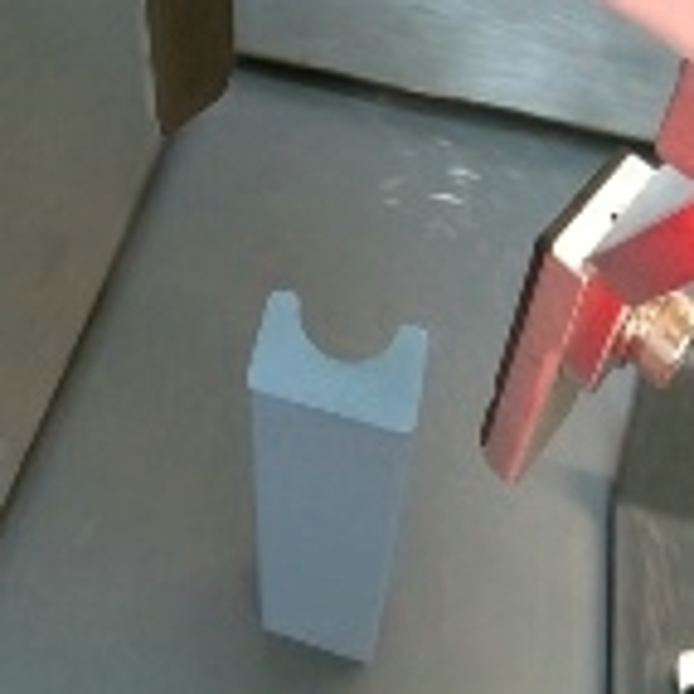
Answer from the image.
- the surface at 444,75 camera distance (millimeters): 369
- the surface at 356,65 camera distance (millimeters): 374
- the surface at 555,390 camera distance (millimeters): 119
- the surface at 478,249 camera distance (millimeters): 336
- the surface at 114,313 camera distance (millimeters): 307
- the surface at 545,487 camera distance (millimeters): 281
